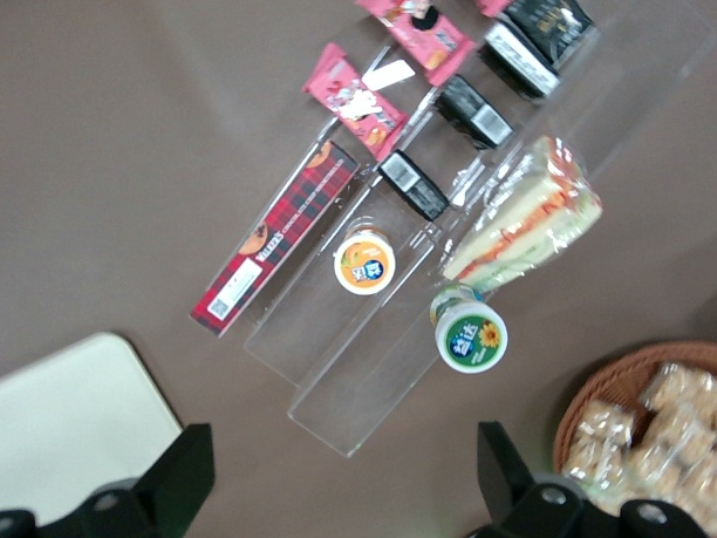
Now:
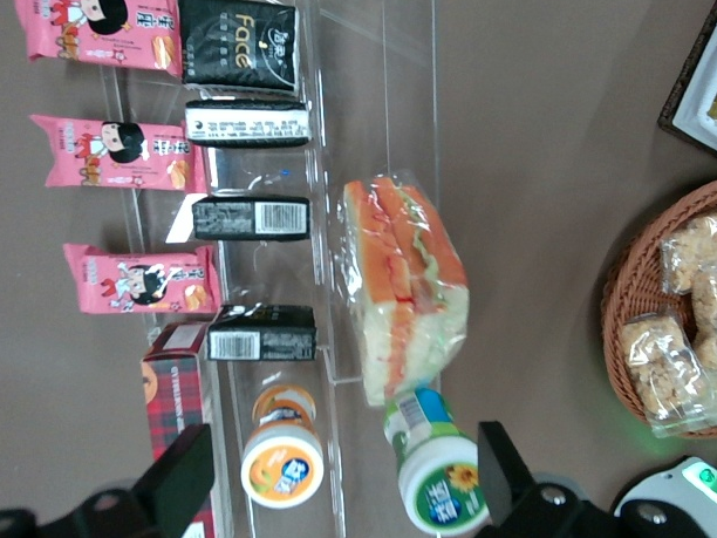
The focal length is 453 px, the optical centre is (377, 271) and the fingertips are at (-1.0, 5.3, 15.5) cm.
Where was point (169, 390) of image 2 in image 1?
[325, 171]
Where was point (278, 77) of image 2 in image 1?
[551, 51]
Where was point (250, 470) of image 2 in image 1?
[349, 246]
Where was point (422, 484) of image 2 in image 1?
[464, 318]
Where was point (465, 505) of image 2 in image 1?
[474, 354]
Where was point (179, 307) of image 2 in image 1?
[362, 135]
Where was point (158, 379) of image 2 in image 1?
[327, 158]
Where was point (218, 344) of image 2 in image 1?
[392, 162]
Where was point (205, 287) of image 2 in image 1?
[386, 137]
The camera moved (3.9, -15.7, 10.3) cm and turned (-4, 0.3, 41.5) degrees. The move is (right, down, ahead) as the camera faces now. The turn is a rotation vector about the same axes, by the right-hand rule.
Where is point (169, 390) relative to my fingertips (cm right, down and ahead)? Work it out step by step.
Match in image 1: (325, 171)
Lens distortion: small
Corrected for the turn = (325, 171) rotated by (4, -0.3, -41.5) degrees = (257, 202)
Disparity in y = 202 - 390 = -188 px
Pixels from centre = 202 - 271 = -69 px
Depth = (focal length * move down - pixels from centre * move ahead) / disparity = (453 * (-15.7) - (-69) * 10.3) / (-188) = (-7112.1 - (-710.7)) / (-188) = -6401.4 / (-188) = 34.0 cm
Right of the camera: about -15.8 cm
Down from the camera: about 9.1 cm
From the fingertips = (right, down, depth) - fingertips = (-15.8, 9.1, 34.0) - (-1.0, 5.3, 15.5) = (-14.8, 3.8, 18.5) cm
If I closed now, would that point be between the fingertips? no
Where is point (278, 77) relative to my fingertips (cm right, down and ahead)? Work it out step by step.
Match in image 1: (551, 51)
Lens distortion: small
Corrected for the turn = (551, 51) rotated by (4, -0.3, -41.5) degrees = (347, -50)
Disparity in y = -50 - 77 = -127 px
Pixels from centre = -50 - 271 = -321 px
Depth = (focal length * move down - pixels from centre * move ahead) / disparity = (453 * (-15.7) - (-321) * 10.3) / (-127) = (-7112.1 - (-3306.3)) / (-127) = -3805.8 / (-127) = 30.0 cm
Right of the camera = (x - centre x) * depth / focal length = (278 - 377) * 30.0 / 453 = -6.6 cm
Down from the camera = (y - centre y) * depth / focal length = (77 - 271) * 30.0 / 453 = -12.8 cm
From the fingertips = (right, down, depth) - fingertips = (-6.6, -12.8, 30.0) - (-1.0, 5.3, 15.5) = (-5.6, -18.1, 14.5) cm
If I closed now, would that point be between the fingertips? no
